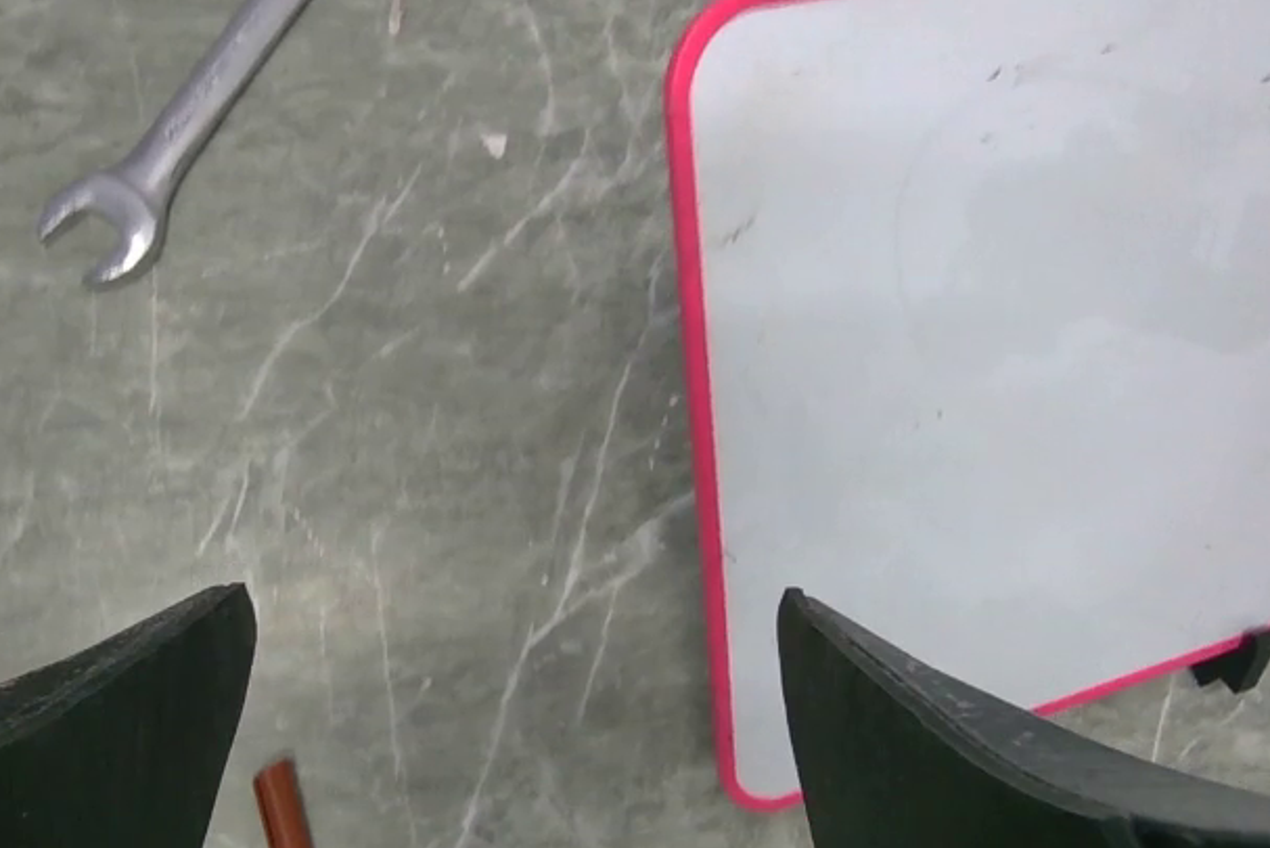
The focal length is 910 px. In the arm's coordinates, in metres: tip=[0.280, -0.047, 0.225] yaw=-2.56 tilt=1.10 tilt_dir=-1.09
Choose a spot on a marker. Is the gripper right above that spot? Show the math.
Marker: pixel (277, 786)
Going straight down, the gripper lands at: (429, 652)
Error right in the picture ≈ -0.055 m
Error up in the picture ≈ -0.050 m
Picture right, in the arm's axes = (cos(yaw), sin(yaw)) = (cos(-2.56), sin(-2.56)) = (-0.836, -0.549)
Picture up, in the arm's axes = (-sin(yaw), cos(yaw)) = (0.549, -0.836)
Move = error right × picture right + error up × picture up = -0.055 × (-0.836, -0.549) + (-0.050) × (0.549, -0.836) = (0.019, 0.072) m
Goal = tip + move = (0.280, -0.047) + (0.019, 0.072) = (0.299, 0.025) m
Distance to move = √(0.019² + 0.072²) = 0.074 m
Lined up (within 0.02 m)? 0.074 ≥ 0.02, so no
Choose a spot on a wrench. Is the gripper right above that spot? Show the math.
Wrench: pixel (124, 193)
Going straight down, the gripper lands at: (429, 652)
Error right in the picture ≈ -0.128 m
Error up in the picture ≈ 0.177 m
Picture right, in the arm's axes = (cos(yaw), sin(yaw)) = (cos(-2.56), sin(-2.56)) = (-0.836, -0.549)
Picture up, in the arm's axes = (-sin(yaw), cos(yaw)) = (0.549, -0.836)
Move = error right × picture right + error up × picture up = -0.128 × (-0.836, -0.549) + 0.177 × (0.549, -0.836) = (0.204, -0.078) m
Goal = tip + move = (0.280, -0.047) + (0.204, -0.078) = (0.484, -0.125) m
Distance to move = √(0.204² + (-0.078)²) = 0.218 m
Lined up (within 0.02 m)? 0.218 ≥ 0.02, so no
